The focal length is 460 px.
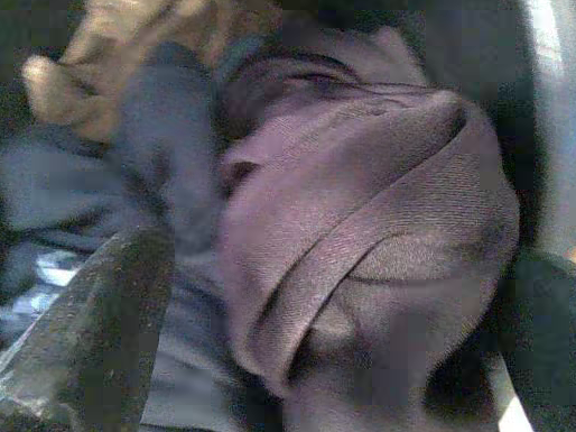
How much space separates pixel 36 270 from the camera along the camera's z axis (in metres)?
0.219

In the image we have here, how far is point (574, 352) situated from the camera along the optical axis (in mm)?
75

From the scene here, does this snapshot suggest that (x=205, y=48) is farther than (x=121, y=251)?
Yes

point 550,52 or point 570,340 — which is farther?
point 550,52

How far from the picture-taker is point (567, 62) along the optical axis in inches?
4.15

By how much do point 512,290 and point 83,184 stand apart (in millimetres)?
191

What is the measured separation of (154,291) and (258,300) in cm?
2.5

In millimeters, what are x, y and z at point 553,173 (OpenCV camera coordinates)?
(62, -10, 107)

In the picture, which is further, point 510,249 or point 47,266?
point 47,266

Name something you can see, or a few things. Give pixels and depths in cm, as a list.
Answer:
- mauve crumpled cloth (372, 230): 9.3 cm

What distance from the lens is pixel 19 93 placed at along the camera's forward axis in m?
0.282

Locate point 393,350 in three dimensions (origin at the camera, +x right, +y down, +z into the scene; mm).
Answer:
(21, 27, 92)

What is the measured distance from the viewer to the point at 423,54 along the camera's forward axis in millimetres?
215

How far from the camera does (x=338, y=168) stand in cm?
10.1

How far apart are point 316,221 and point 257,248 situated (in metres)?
0.016

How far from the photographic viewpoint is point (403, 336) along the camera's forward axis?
0.301 feet

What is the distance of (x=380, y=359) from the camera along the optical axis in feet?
0.301

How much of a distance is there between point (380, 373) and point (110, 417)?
0.165 feet
